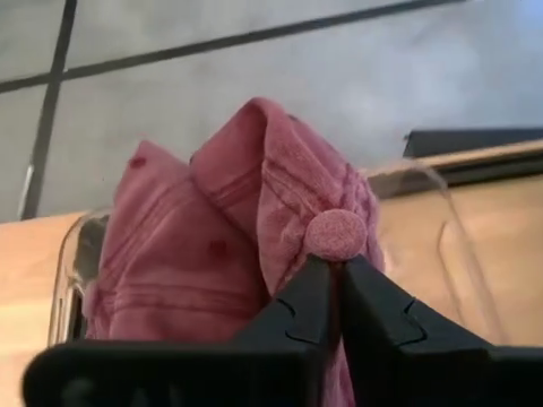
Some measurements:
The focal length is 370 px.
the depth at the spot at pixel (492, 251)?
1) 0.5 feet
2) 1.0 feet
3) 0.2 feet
2
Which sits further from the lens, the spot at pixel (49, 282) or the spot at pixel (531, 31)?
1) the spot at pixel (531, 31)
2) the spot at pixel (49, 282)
1
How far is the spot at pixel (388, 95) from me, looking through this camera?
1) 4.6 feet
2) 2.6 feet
1
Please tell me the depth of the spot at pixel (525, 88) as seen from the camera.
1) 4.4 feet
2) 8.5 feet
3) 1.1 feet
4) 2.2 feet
1
